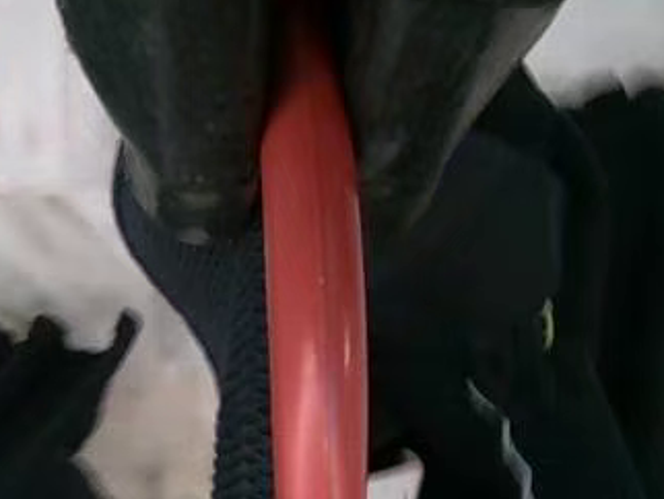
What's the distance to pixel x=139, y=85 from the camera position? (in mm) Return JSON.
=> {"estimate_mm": 67}
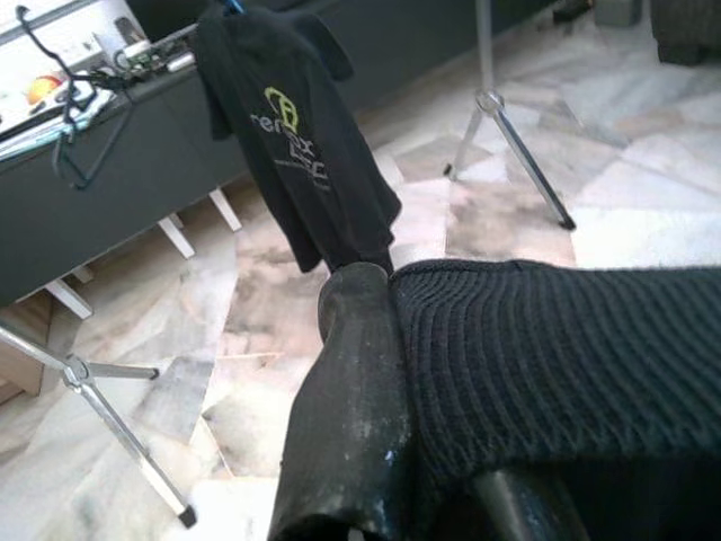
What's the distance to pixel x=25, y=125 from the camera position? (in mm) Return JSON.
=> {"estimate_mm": 1155}
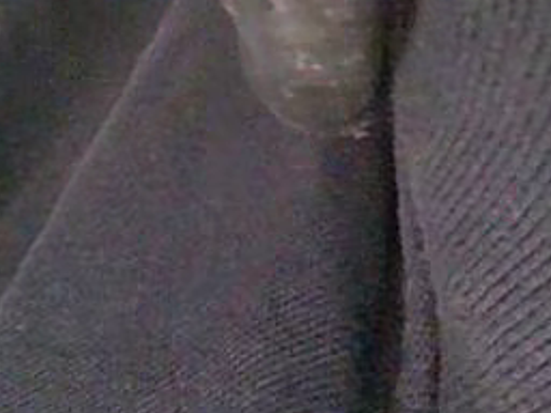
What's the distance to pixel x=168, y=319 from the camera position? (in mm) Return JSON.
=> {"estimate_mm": 90}
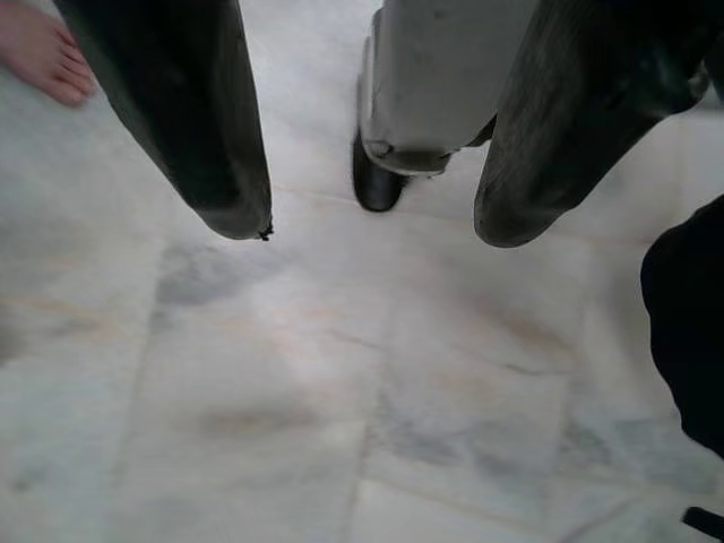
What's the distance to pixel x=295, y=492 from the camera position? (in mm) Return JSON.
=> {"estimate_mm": 602}
